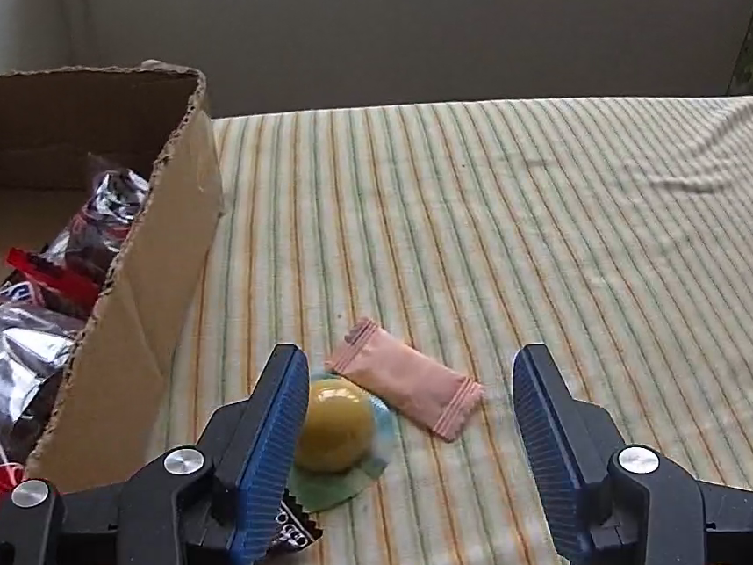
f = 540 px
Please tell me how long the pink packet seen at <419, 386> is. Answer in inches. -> 1.9
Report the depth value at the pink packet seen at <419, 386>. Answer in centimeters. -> 17.1
